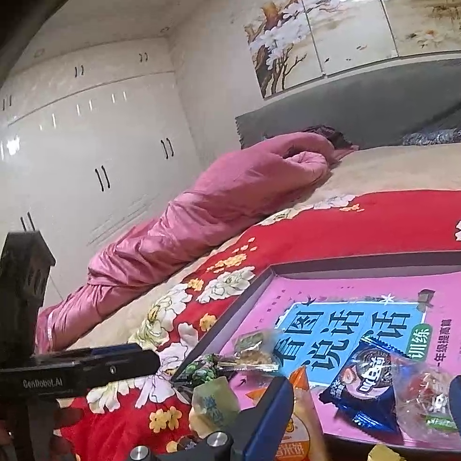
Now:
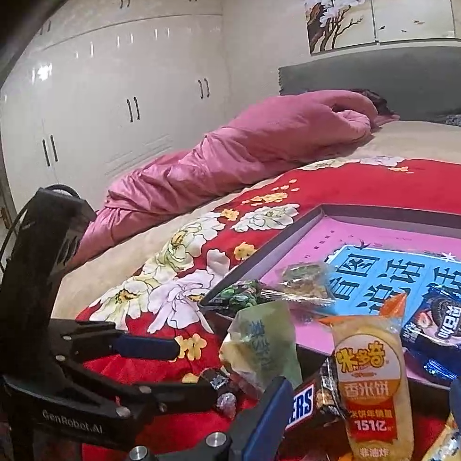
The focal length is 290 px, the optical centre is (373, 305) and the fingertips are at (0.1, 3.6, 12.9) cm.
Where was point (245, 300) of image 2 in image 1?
[204, 374]
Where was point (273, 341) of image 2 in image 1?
[224, 411]
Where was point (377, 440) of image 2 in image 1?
out of view
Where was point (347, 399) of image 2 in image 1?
[276, 458]
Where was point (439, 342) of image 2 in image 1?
[360, 396]
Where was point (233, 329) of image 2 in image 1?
[194, 403]
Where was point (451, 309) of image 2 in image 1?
[374, 361]
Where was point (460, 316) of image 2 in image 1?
[383, 367]
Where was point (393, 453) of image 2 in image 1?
out of view
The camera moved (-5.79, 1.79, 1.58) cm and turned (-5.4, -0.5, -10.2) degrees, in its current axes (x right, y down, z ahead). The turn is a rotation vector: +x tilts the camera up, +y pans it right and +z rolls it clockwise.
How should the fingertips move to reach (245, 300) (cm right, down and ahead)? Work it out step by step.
Match in image 1: (204, 374)
Lens distortion: too large to triangulate
Depth: about 22.4 cm
Right of the camera: about -10.6 cm
Down from the camera: about -0.4 cm
Offset = (right, down, depth) - fingertips = (-10.6, -0.4, 22.4) - (0.1, 3.6, 12.9) = (-10.7, -4.0, 9.5) cm
Between the fingers? no
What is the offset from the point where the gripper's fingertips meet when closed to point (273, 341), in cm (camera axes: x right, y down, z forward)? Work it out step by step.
Match in image 1: (224, 411)
Lens distortion: too large to triangulate
Depth: about 18.3 cm
Right of the camera: about -6.6 cm
Down from the camera: about 2.4 cm
Offset = (right, down, depth) - fingertips = (-6.6, 2.4, 18.3) - (0.1, 3.6, 12.9) = (-6.7, -1.2, 5.4) cm
Between the fingers? no
